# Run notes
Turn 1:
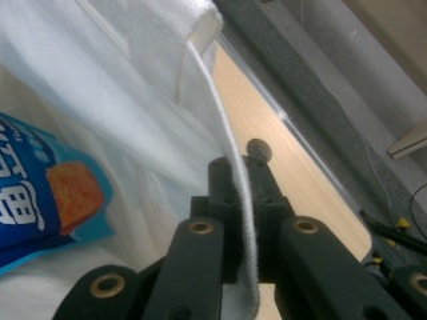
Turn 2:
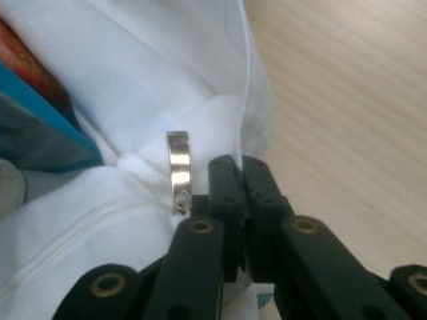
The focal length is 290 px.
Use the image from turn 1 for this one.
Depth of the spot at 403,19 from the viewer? 138 centimeters.
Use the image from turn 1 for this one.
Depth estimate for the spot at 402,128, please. 197 centimeters.
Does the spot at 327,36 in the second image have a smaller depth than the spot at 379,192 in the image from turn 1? Yep.
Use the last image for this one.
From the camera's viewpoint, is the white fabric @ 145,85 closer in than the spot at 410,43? Yep.
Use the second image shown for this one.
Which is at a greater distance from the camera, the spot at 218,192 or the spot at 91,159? The spot at 91,159.
